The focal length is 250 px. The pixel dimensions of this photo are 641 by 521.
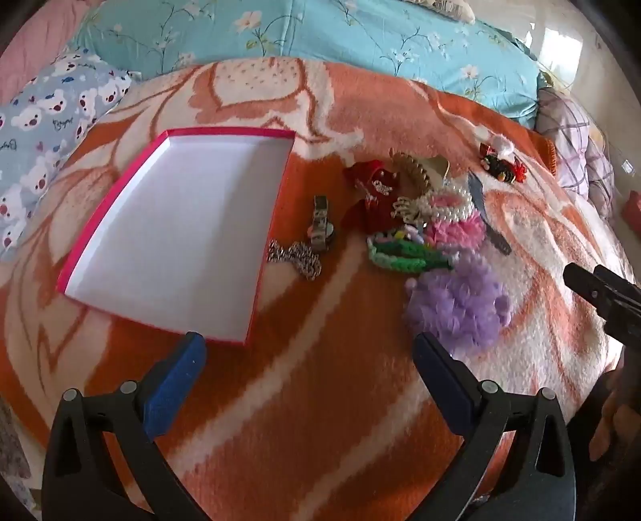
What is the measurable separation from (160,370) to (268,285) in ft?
0.478

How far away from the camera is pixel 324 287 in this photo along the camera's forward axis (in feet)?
0.719

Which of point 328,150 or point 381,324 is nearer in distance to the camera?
point 381,324

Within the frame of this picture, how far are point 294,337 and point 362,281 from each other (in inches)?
2.91

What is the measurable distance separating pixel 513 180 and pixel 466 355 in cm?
35.2

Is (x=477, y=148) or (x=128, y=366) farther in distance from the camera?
(x=477, y=148)

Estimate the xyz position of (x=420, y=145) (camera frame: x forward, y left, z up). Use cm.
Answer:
(34.5, -18.4, 19.2)

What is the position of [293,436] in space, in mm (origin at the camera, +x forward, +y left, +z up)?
(138, 10, -119)

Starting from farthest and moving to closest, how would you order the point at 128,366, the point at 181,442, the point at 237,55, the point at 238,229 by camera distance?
the point at 237,55 → the point at 238,229 → the point at 128,366 → the point at 181,442

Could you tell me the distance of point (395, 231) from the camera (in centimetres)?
22.4

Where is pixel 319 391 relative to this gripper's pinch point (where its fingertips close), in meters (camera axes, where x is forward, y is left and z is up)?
(0.029, -0.009, -0.057)

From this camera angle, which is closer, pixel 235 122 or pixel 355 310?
pixel 355 310

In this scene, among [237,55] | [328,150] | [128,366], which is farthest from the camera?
[237,55]

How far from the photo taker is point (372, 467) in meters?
0.118

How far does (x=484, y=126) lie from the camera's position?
1.404 ft

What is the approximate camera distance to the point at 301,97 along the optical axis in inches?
16.10

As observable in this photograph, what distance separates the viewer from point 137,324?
6.18 inches

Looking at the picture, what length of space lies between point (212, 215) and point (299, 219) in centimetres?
9.3

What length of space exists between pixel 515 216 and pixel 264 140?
38.8 centimetres

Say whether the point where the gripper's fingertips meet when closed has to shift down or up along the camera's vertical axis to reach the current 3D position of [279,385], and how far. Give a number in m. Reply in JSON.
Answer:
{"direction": "down", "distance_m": 0.054}

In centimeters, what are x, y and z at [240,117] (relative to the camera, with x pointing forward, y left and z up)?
(36.3, 11.7, 25.0)

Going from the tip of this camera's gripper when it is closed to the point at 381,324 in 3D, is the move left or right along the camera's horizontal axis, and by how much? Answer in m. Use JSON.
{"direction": "right", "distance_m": 0.055}

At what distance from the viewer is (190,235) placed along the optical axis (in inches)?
8.83

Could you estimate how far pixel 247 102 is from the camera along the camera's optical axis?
38.5 cm

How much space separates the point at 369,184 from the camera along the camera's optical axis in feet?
0.851

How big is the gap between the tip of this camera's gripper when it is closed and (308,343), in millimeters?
65

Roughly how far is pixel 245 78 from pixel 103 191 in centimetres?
36.5
